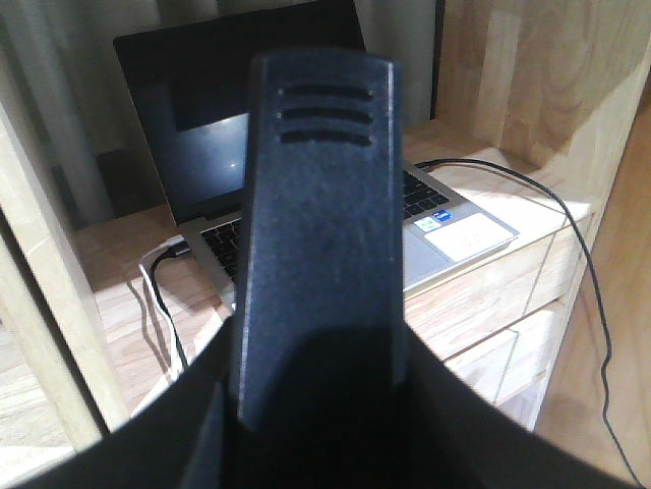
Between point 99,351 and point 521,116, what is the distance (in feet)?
1.93

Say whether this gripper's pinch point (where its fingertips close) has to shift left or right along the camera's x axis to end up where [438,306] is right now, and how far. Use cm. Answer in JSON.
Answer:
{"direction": "right", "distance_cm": 13.6}

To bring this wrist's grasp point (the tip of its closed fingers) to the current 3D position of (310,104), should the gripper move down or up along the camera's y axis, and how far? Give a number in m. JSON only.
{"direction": "up", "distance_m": 0.053}

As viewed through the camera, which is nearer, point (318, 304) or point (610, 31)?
point (318, 304)

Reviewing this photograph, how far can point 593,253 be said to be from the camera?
2.181ft

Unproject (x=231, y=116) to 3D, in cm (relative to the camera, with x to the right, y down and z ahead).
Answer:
(-9.7, -12.7, 60.6)

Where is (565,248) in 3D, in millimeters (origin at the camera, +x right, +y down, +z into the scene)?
(313, 32, 620)

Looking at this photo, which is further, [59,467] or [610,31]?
[610,31]

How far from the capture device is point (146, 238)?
0.60 meters

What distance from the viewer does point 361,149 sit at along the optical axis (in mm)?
97

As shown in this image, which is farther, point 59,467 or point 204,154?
point 204,154

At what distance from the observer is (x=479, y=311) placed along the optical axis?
58.8 cm

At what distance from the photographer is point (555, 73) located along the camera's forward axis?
0.61 meters

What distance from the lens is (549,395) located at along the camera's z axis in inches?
32.79

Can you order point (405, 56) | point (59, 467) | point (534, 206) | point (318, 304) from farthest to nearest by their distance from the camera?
point (405, 56) → point (534, 206) → point (318, 304) → point (59, 467)

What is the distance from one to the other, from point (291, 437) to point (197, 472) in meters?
0.02

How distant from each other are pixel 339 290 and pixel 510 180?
61.8 cm

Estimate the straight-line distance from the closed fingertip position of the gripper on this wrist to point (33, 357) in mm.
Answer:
274

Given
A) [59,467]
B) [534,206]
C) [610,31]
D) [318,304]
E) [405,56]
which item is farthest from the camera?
[405,56]

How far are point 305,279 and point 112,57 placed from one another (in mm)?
611

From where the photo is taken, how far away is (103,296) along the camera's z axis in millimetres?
520

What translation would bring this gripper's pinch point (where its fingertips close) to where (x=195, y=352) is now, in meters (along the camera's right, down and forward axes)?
(-0.104, 0.087, 0.328)

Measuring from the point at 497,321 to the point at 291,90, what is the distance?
59.5 cm

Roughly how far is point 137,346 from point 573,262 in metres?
0.54

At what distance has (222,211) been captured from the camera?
2.008 feet

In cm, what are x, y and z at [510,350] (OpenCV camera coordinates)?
(26.6, 17.3, 67.2)

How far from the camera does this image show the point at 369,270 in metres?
0.09
